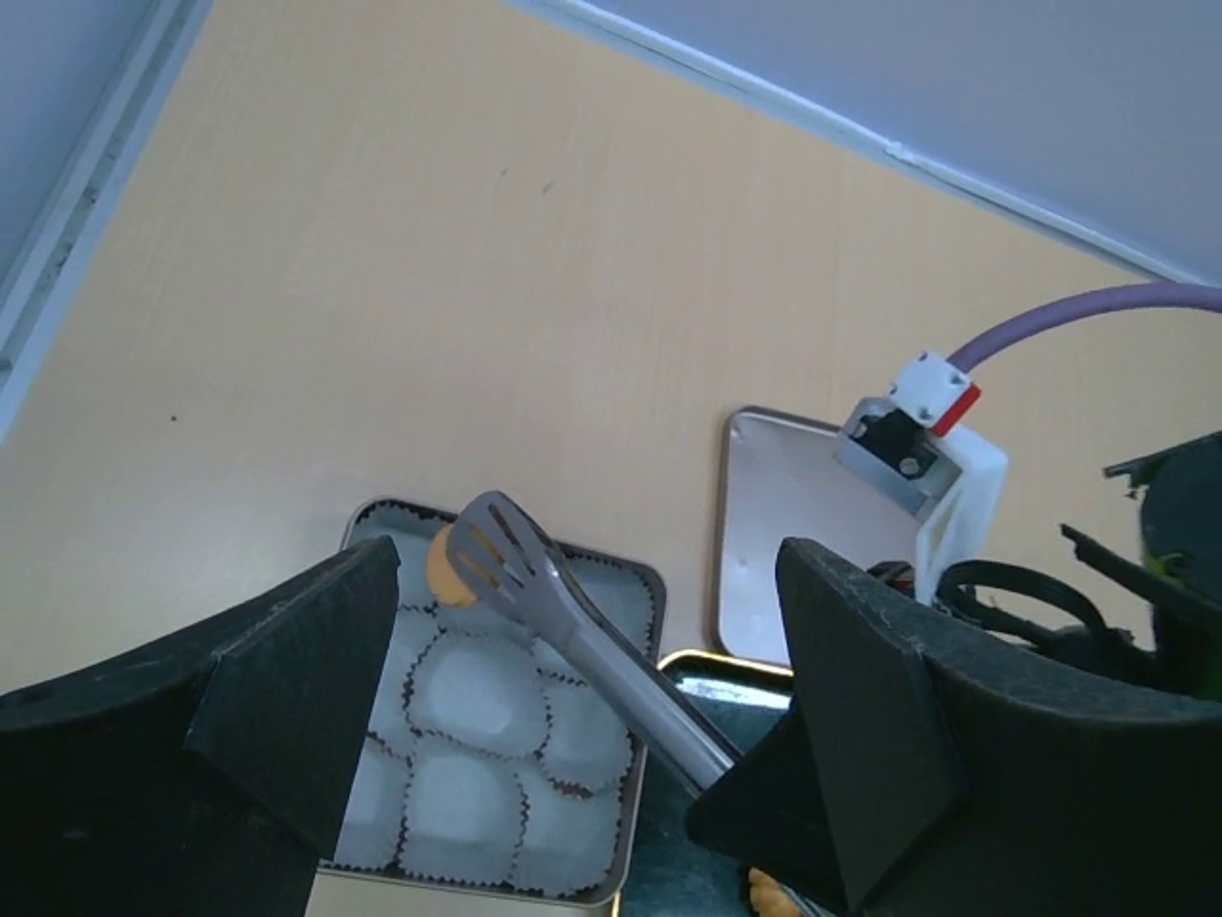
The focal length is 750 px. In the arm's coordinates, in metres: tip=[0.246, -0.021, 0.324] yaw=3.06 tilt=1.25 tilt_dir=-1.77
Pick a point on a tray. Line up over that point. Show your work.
Tray: pixel (422, 520)
Spot straight below the gripper: (435, 668)
Error right in the picture ≈ -0.013 m
Error up in the picture ≈ 0.081 m
Picture right, in the arm's axes = (cos(yaw), sin(yaw)) = (cos(3.06), sin(3.06)) = (-0.997, 0.082)
Picture up, in the arm's axes = (-sin(yaw), cos(yaw)) = (-0.082, -0.997)
Move = error right × picture right + error up × picture up = -0.013 × (-0.997, 0.082) + 0.081 × (-0.082, -0.997) = (0.006, -0.082) m
Goal = tip + move = (0.246, -0.021) + (0.006, -0.082) = (0.252, -0.103) m
Length of the move = √(0.006² + (-0.082)²) = 0.082 m
Already lined up (within 0.02 m)? 0.082 ≥ 0.02, so no
